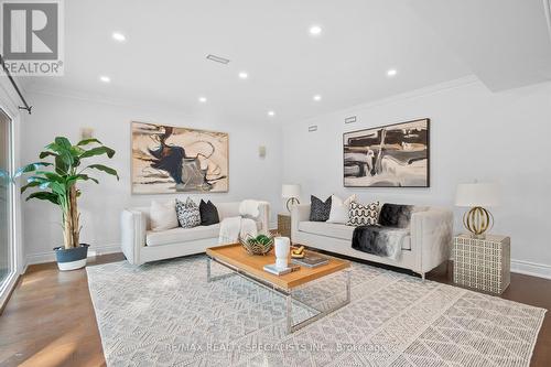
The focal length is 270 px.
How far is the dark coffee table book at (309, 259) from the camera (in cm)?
241.4
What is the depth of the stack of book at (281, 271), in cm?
216.5
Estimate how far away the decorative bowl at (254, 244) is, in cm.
267.8
